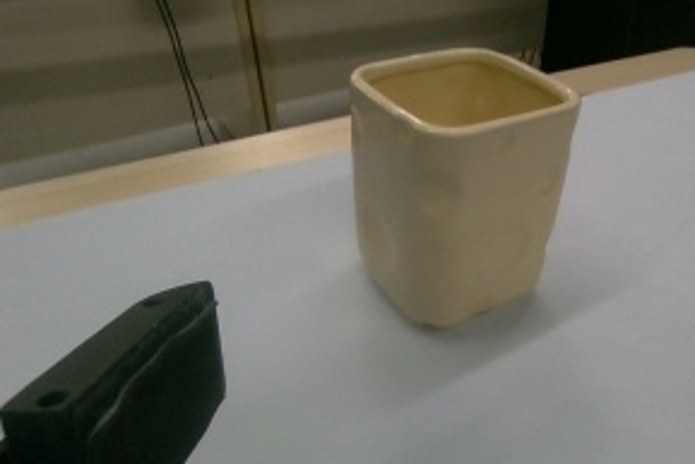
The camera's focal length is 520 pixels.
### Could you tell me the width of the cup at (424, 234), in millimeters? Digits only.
96

